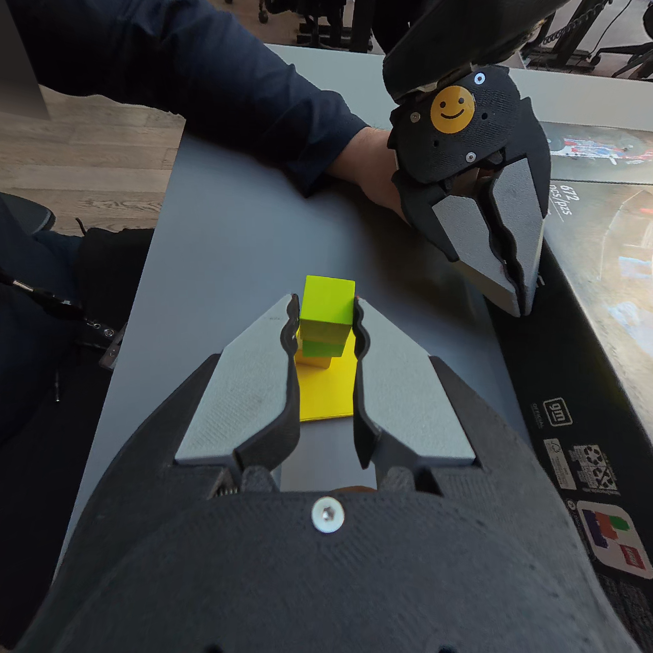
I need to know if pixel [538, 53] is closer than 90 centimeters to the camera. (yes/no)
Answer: no
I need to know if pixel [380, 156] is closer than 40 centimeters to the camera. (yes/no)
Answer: yes
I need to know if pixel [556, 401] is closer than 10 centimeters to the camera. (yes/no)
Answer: no
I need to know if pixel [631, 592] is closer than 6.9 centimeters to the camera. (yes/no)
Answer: no
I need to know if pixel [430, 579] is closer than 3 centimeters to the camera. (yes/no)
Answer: no
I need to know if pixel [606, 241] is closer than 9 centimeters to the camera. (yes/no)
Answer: no
